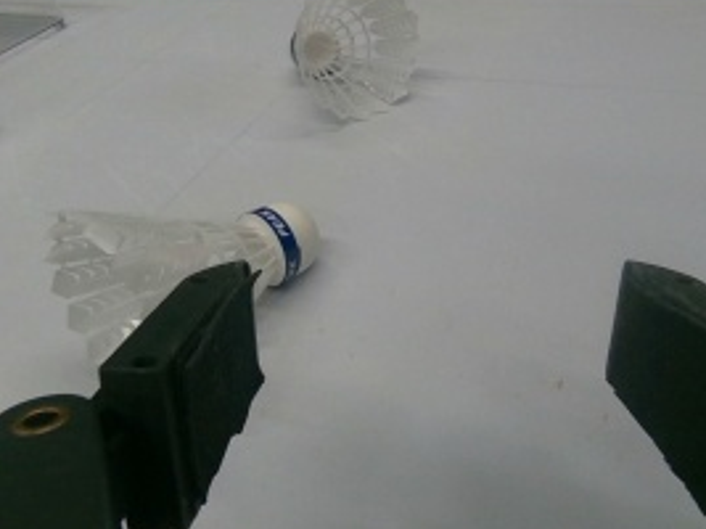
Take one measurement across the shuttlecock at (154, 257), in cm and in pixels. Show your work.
Physical size: about 7.4 cm
Edge pixels: (61, 296), (286, 204)
Size in pixels = sqrt((286 - 61)^2 + (296 - 204)^2) = 243 px
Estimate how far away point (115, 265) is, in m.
0.14
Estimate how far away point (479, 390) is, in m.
0.16
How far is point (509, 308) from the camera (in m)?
0.18
